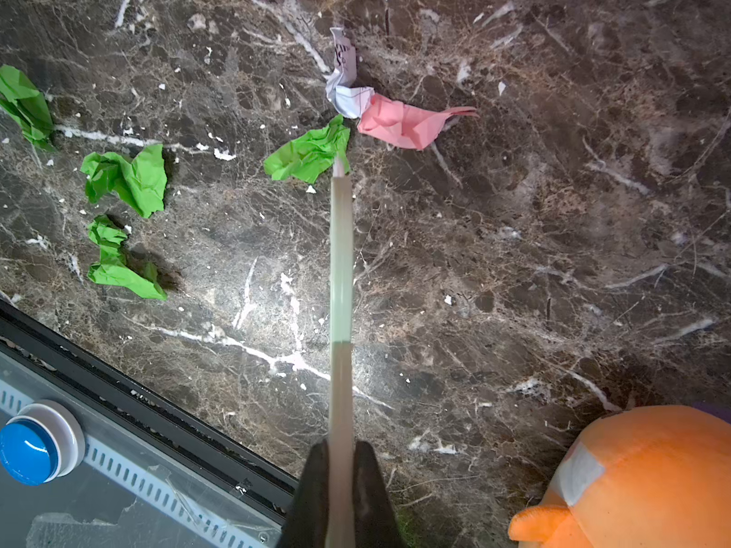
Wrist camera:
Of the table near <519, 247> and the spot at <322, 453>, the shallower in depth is the spot at <322, 453>.
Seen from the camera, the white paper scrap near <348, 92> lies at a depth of 0.230 m.
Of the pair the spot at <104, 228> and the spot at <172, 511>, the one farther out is the spot at <172, 511>.
